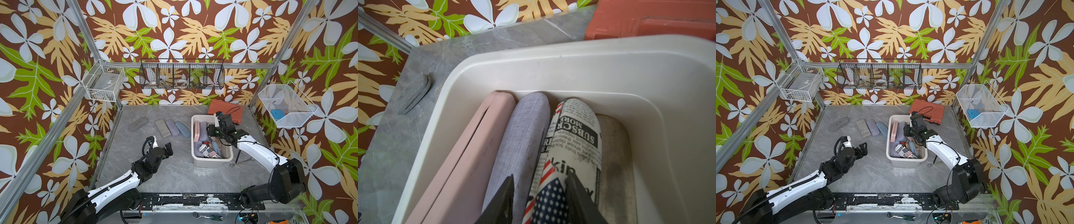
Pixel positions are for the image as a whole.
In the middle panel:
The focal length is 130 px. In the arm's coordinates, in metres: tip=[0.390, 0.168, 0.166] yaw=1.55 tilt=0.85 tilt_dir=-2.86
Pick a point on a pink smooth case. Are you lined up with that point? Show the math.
Pink smooth case: pixel (466, 155)
Going straight down, the gripper lands at: (537, 183)
Error right in the picture ≈ -0.071 m
Error up in the picture ≈ 0.019 m
Picture right, in the arm's axes = (cos(yaw), sin(yaw)) = (cos(1.55), sin(1.55)) = (0.021, 1.000)
Picture up, in the arm's axes = (-sin(yaw), cos(yaw)) = (-1.000, 0.021)
Move = error right × picture right + error up × picture up = -0.071 × (0.021, 1.000) + 0.019 × (-1.000, 0.021) = (-0.020, -0.071) m
Goal = tip + move = (0.390, 0.168) + (-0.020, -0.071) = (0.370, 0.097) m
Distance to move = √((-0.020)² + (-0.071)²) = 0.074 m
Lined up (within 0.02 m)? 0.074 ≥ 0.02, so no
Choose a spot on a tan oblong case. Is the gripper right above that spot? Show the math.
Tan oblong case: pixel (613, 155)
Going straight down, the gripper lands at: (537, 183)
Error right in the picture ≈ 0.071 m
Error up in the picture ≈ 0.021 m
Picture right, in the arm's axes = (cos(yaw), sin(yaw)) = (cos(1.55), sin(1.55)) = (0.021, 1.000)
Picture up, in the arm's axes = (-sin(yaw), cos(yaw)) = (-1.000, 0.021)
Move = error right × picture right + error up × picture up = 0.071 × (0.021, 1.000) + 0.021 × (-1.000, 0.021) = (-0.020, 0.071) m
Goal = tip + move = (0.390, 0.168) + (-0.020, 0.071) = (0.370, 0.239) m
Distance to move = √((-0.020)² + 0.071²) = 0.074 m
Lined up (within 0.02 m)? 0.074 ≥ 0.02, so no
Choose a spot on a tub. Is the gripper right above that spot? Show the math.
Tub: pixel (597, 71)
Going straight down, the gripper lands at: (537, 183)
Error right in the picture ≈ 0.052 m
Error up in the picture ≈ 0.082 m
Picture right, in the arm's axes = (cos(yaw), sin(yaw)) = (cos(1.55), sin(1.55)) = (0.021, 1.000)
Picture up, in the arm's axes = (-sin(yaw), cos(yaw)) = (-1.000, 0.021)
Move = error right × picture right + error up × picture up = 0.052 × (0.021, 1.000) + 0.082 × (-1.000, 0.021) = (-0.081, 0.054) m
Goal = tip + move = (0.390, 0.168) + (-0.081, 0.054) = (0.309, 0.222) m
Distance to move = √((-0.081)² + 0.054²) = 0.097 m
Lined up (within 0.02 m)? 0.097 ≥ 0.02, so no
